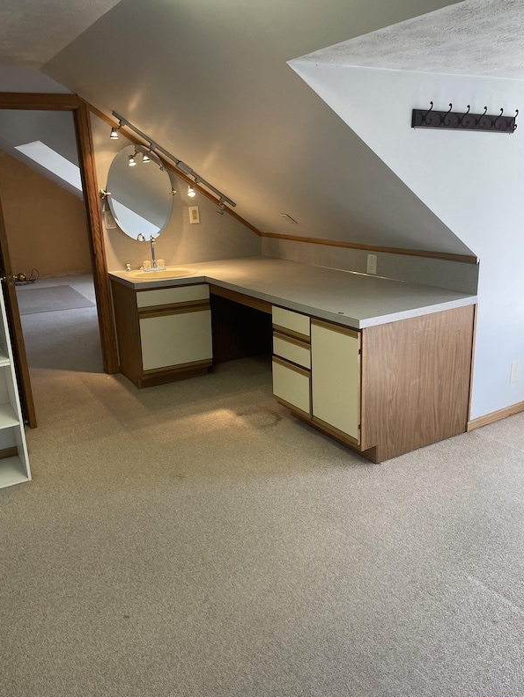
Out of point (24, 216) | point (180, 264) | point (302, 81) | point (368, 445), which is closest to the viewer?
point (302, 81)

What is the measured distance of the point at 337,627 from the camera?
5.93 ft

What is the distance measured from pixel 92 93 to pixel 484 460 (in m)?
3.03

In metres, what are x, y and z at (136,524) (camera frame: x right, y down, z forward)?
(-0.52, 0.73, 2.37)

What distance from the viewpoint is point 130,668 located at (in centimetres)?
169

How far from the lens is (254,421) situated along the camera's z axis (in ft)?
10.8

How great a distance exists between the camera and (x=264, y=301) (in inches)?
125

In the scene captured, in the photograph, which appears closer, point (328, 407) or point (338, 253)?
point (328, 407)

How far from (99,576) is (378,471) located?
1.32 meters

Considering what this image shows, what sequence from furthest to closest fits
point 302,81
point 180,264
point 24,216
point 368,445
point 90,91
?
point 24,216, point 180,264, point 90,91, point 368,445, point 302,81

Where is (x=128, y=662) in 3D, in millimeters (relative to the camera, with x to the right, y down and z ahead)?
(-396, 927, 1708)

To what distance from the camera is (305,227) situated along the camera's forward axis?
12.5 ft

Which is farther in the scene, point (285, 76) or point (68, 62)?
point (68, 62)

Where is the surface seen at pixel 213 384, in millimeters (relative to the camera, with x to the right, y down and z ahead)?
(-329, 242, 3919)

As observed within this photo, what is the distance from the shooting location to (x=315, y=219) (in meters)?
3.55

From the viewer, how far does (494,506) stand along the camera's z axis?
2413mm

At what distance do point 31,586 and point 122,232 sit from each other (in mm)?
2585

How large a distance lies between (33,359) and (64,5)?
9.84 feet

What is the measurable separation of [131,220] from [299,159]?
1590mm

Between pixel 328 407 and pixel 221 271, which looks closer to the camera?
pixel 328 407

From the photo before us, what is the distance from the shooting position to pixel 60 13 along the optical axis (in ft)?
7.69

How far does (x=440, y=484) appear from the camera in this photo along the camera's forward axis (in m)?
2.58

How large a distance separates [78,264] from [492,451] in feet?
23.8
